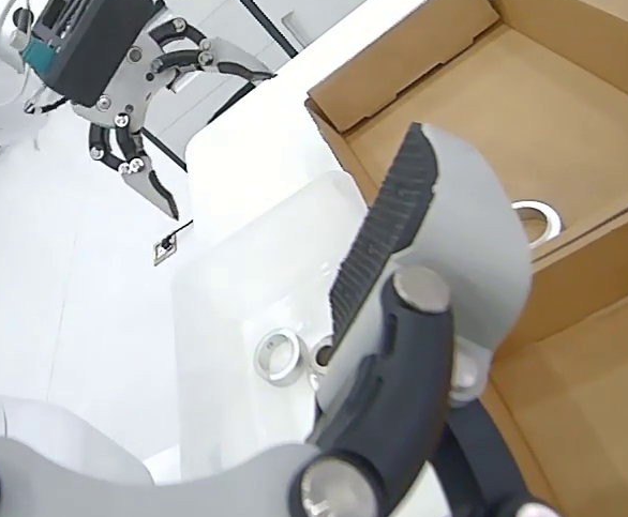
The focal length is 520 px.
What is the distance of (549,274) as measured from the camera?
36.7 cm

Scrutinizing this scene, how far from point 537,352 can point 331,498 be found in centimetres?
37.2

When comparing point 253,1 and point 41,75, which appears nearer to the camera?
point 41,75

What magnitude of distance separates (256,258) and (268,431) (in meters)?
0.149

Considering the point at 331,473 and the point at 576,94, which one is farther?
the point at 576,94

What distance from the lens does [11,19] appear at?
279 millimetres

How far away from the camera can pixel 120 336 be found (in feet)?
6.472

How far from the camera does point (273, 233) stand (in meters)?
0.490

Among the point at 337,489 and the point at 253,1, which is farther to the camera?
the point at 253,1

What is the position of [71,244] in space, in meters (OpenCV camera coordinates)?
(-1.325, -0.037, 2.662)

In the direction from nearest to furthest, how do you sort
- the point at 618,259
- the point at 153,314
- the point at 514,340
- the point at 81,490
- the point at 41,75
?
the point at 81,490 → the point at 41,75 → the point at 618,259 → the point at 514,340 → the point at 153,314

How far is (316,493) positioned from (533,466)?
0.344 meters

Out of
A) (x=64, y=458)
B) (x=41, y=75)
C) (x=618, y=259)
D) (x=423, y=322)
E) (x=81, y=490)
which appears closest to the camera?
(x=81, y=490)

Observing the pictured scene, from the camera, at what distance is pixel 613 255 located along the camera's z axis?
1.200ft

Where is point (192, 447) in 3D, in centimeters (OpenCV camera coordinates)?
(-9.1, 13.8, 39.8)

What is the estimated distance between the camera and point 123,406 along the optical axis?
5.812ft

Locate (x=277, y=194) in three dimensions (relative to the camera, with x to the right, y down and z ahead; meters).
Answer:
(-0.048, -0.076, 0.648)

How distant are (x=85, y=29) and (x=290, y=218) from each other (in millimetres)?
287

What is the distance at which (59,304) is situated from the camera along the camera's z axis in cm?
240.4

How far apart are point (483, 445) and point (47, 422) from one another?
493 mm

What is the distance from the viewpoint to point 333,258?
0.540 meters

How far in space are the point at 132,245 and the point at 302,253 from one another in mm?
1902

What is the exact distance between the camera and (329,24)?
3.294 feet
